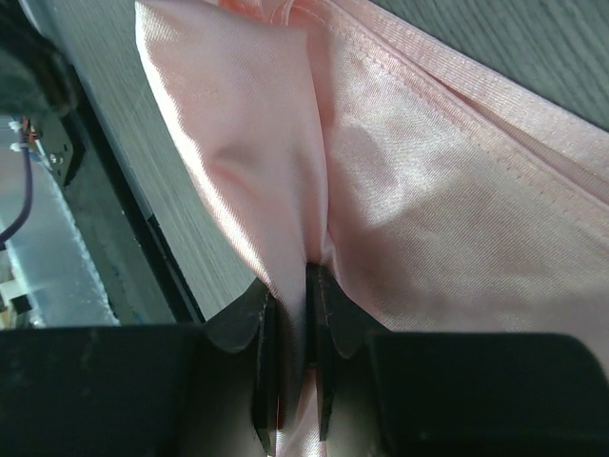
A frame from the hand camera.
Between the point at 234,337 and the point at 535,401, the one closer to the camera is the point at 535,401.
The scene depth at the point at 200,99 is 0.100 meters.
Comparing the point at 579,150 with the point at 85,321, the nearer to the camera is the point at 579,150.
The estimated distance from the point at 234,337 to the point at 212,106 is 0.063 meters.
